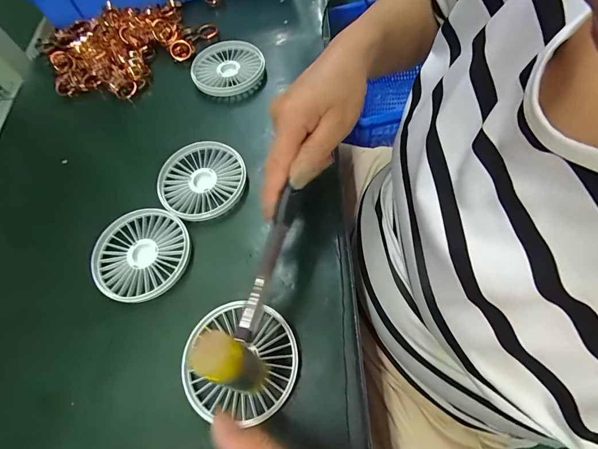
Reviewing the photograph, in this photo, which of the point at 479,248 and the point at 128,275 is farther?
the point at 128,275

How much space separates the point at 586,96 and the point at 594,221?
2.38 inches

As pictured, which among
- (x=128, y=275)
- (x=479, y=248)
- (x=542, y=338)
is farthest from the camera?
(x=128, y=275)

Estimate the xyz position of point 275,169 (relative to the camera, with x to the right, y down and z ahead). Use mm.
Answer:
(-18, -41, 247)

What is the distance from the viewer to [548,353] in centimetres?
17.9

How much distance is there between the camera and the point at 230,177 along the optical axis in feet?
1.10

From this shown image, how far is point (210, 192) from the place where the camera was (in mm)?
333

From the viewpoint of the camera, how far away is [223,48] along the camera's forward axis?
42.3 centimetres

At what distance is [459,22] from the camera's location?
9.90 inches

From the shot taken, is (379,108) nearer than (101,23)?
Yes

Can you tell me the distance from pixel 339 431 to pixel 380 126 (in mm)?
293

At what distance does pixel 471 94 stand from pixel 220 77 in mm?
288

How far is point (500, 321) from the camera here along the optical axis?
0.20 m

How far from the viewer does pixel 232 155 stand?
346mm

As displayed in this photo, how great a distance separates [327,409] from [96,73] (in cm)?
44.3

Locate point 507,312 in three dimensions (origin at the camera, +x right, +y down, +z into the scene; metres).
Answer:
(0.119, 0.050, 0.189)

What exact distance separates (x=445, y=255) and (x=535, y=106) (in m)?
0.10

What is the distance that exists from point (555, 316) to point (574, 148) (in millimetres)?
84

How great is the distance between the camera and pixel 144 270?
299mm

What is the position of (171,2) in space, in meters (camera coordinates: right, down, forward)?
(-0.179, -0.312, 0.464)

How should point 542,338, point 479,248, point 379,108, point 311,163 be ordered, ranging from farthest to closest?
point 379,108, point 311,163, point 479,248, point 542,338

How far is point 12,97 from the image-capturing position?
426mm

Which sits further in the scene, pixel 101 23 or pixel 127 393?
pixel 101 23
